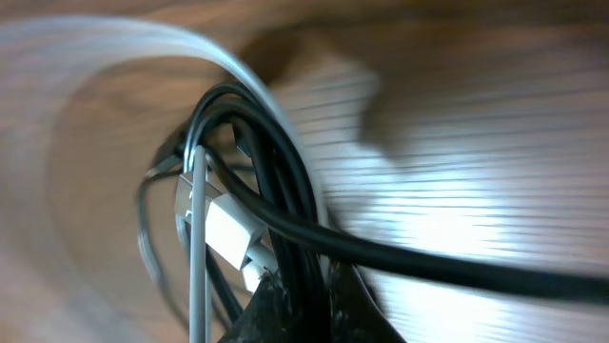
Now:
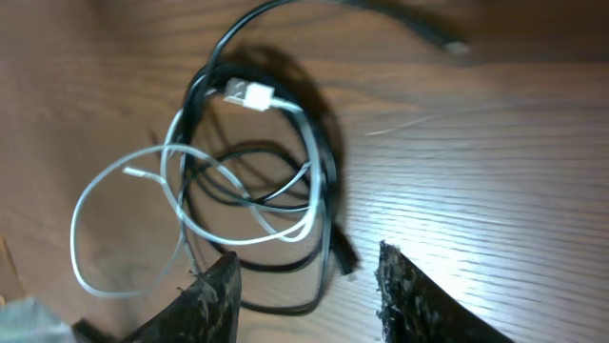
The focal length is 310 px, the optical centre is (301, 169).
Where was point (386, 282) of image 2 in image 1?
on the gripper
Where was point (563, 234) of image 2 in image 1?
out of view
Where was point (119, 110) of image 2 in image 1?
[42, 122]
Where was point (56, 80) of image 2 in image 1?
out of view
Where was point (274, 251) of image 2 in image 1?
hidden
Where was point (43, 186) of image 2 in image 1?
out of view
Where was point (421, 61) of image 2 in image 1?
out of view
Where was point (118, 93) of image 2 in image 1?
[33, 99]
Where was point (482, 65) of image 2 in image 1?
out of view
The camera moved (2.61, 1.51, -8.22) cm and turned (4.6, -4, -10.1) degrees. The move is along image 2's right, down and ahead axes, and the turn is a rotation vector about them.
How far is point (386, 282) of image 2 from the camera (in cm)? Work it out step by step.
Match in image 1: it moves with the camera, so can't triangulate
Depth ≈ 9.5 cm
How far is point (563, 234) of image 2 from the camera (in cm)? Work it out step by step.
Match in image 1: out of view, so can't triangulate
Depth ≈ 14.1 cm
